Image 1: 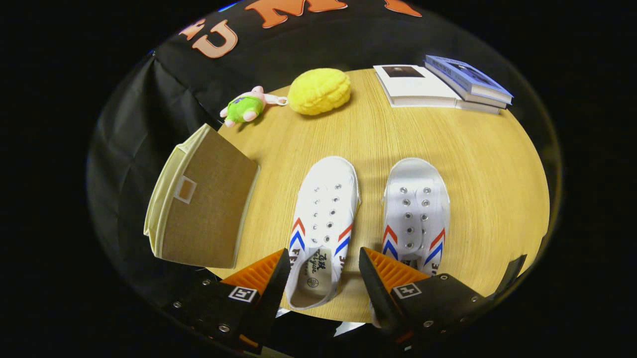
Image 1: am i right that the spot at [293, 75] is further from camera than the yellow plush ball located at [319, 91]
Yes

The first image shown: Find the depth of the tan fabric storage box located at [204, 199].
8.4 inches

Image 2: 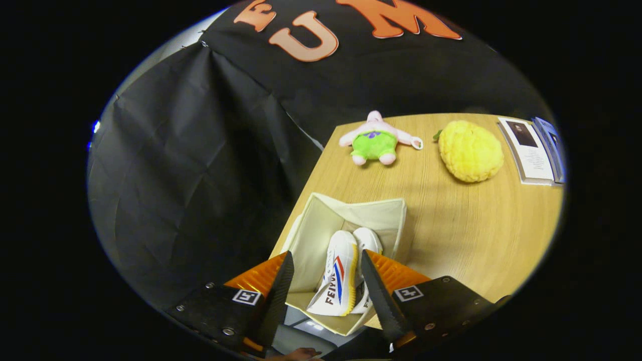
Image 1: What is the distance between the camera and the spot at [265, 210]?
11.7 inches

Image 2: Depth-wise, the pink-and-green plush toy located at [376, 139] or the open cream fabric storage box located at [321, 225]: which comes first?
The open cream fabric storage box

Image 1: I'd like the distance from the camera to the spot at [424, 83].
11.0 inches

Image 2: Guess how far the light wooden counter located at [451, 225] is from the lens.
11.7 inches

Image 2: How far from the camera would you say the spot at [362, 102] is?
29.5 inches

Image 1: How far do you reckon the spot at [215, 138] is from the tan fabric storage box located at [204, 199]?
4.8 inches

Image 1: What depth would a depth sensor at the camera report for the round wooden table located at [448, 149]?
8.6 inches

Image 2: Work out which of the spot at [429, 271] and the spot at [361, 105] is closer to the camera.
The spot at [429, 271]

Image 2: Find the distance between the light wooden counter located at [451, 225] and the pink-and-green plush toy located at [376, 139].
14.2 inches

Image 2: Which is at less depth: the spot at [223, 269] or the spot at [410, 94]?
The spot at [410, 94]

